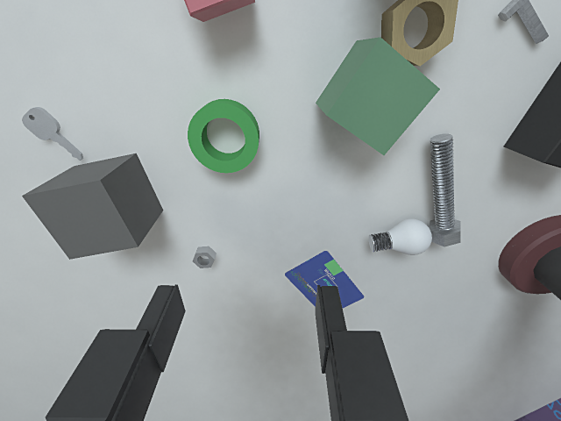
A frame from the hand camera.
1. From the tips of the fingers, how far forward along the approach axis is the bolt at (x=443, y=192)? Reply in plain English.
Along the gripper's pointing direction, the bolt at (x=443, y=192) lies ahead of the fingertips by 0.116 m.
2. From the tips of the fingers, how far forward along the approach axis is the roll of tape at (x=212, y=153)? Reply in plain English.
Along the gripper's pointing direction, the roll of tape at (x=212, y=153) lies ahead of the fingertips by 0.114 m.
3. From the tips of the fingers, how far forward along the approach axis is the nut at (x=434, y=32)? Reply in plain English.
Along the gripper's pointing direction, the nut at (x=434, y=32) lies ahead of the fingertips by 0.126 m.
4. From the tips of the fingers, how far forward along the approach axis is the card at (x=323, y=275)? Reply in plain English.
Along the gripper's pointing direction, the card at (x=323, y=275) lies ahead of the fingertips by 0.125 m.
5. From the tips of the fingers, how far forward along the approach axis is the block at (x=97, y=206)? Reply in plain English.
Along the gripper's pointing direction, the block at (x=97, y=206) lies ahead of the fingertips by 0.069 m.
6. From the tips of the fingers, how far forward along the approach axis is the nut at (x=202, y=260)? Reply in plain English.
Along the gripper's pointing direction, the nut at (x=202, y=260) lies ahead of the fingertips by 0.118 m.
